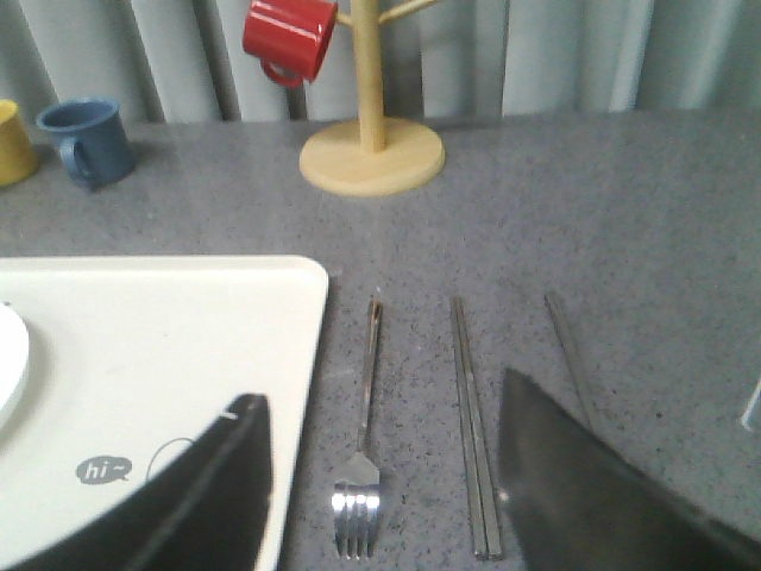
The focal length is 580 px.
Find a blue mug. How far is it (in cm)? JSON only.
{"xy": [86, 130], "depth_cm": 54.7}
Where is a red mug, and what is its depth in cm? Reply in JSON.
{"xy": [287, 32], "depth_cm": 48.7}
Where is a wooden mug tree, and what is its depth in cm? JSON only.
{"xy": [373, 155], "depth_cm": 57.9}
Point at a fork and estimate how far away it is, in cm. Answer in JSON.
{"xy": [354, 500], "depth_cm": 31.6}
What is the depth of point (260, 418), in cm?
10.4
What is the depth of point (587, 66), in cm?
64.3
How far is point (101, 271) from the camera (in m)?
0.474
